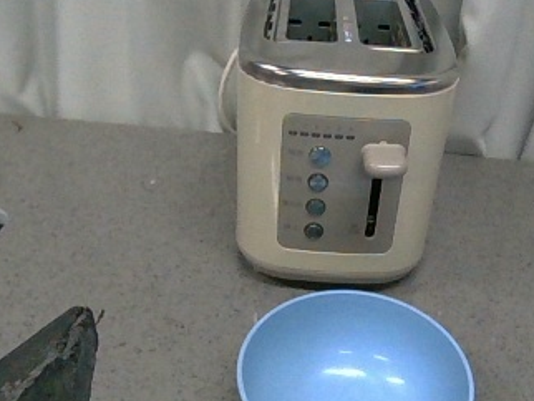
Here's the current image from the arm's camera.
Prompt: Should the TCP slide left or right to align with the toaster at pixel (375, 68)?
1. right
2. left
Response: 1

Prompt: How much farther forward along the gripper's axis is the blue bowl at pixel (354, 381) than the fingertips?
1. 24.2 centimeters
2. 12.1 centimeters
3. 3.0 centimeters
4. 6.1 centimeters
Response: 1

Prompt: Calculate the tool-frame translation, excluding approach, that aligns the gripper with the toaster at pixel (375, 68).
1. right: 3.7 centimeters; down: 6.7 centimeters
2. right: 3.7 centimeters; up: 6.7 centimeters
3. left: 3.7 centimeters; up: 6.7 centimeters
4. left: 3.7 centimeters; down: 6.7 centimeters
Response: 1

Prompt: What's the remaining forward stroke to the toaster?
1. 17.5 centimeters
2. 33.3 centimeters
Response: 2

